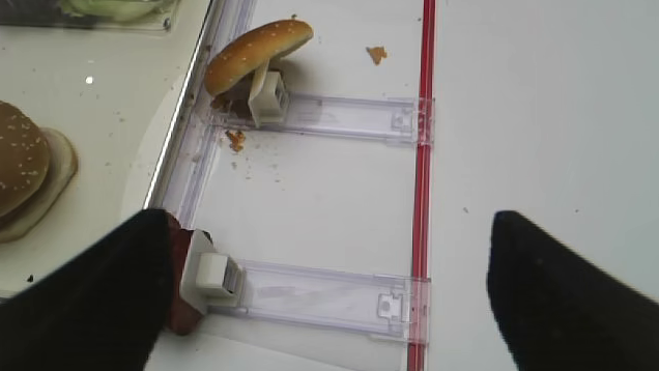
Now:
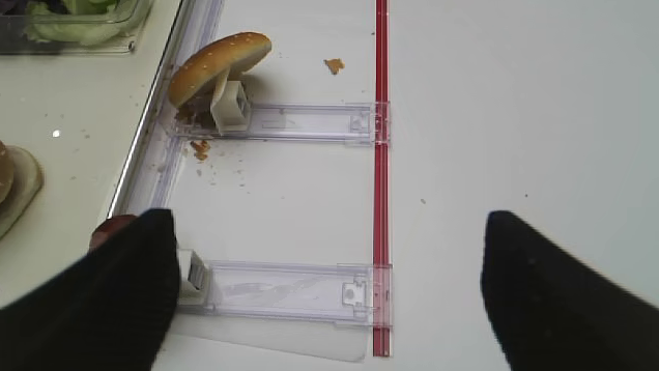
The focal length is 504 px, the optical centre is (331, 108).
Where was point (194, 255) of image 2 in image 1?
[229, 258]
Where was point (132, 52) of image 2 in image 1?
[167, 30]
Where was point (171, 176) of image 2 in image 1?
[206, 167]
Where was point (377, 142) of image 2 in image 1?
[420, 143]
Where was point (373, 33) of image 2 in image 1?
[419, 19]
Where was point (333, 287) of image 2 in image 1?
[368, 298]
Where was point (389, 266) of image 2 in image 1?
[427, 280]
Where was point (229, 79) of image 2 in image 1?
[268, 70]
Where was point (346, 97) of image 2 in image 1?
[388, 91]
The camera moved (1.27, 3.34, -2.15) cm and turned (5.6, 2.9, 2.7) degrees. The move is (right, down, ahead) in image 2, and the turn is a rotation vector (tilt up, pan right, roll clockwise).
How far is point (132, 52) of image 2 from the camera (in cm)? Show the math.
Match in image 1: (167, 30)
Lens distortion: small
With the camera's turn undone = (167, 30) rotated by (-5.6, -2.9, -2.7) degrees = (138, 87)
Parallax in y = 87 - 52 = 35 px
Pixels from centre = 87 - 108 = -21 px
Depth = (focal length × move down - pixels from centre × move ahead) / parallax = (504 × 3.34 - (-21) × (-2.15)) / 35 = (1683.36 - 45.15) / 35 = 1638.21 / 35 = 46.8 cm
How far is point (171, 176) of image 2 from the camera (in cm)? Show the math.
Match in image 1: (206, 167)
Lens distortion: small
With the camera's turn undone = (206, 167) rotated by (-5.6, -2.9, -2.7) degrees = (180, 226)
Parallax in y = 226 - 176 = 50 px
Pixels from centre = 226 - 108 = 118 px
Depth = (focal length × move down - pixels from centre × move ahead) / parallax = (504 × 3.34 - 118 × (-2.15)) / 50 = (1683.36 - (-253.7)) / 50 = 1937.06 / 50 = 38.7 cm
